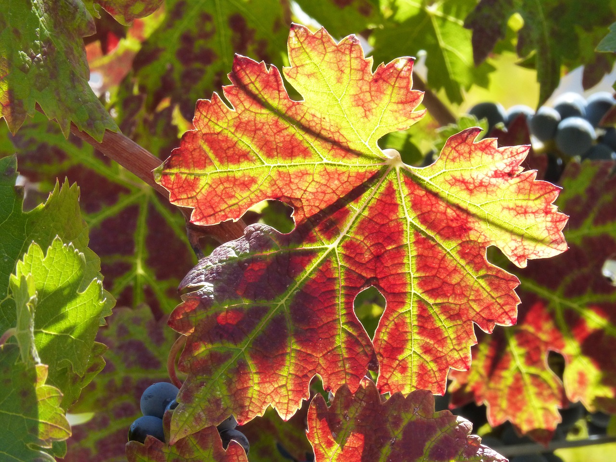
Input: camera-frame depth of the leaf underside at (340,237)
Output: 28.8 centimeters
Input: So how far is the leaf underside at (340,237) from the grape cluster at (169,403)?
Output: 7.5 centimeters
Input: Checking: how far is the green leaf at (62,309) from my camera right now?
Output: 27.3 centimeters
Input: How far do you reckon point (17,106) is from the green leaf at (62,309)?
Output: 7.1 centimeters
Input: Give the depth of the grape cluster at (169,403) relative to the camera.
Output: 30.2 centimeters
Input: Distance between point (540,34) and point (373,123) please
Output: 15.0 centimeters
